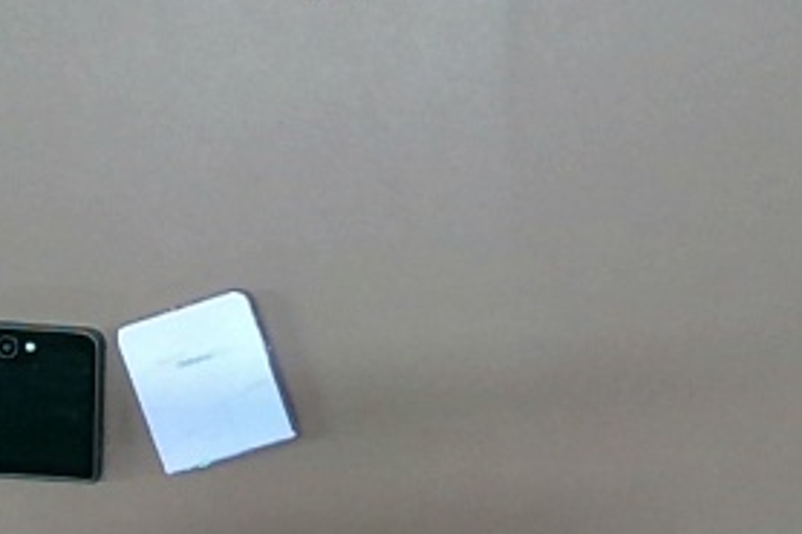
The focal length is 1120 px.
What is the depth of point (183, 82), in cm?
57.4
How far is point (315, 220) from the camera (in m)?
0.589
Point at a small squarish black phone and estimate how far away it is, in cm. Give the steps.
Position in the image: (33, 376)
Edge pixels: (34, 327), (34, 477)
Apparent size = 477 - 327 = 150 px
Real size ≈ 8.1 cm
Distance from the camera = focal length × real size / apparent size = 1120 × 8.1 / 150 = 60.5 cm
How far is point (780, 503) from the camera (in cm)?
61.8
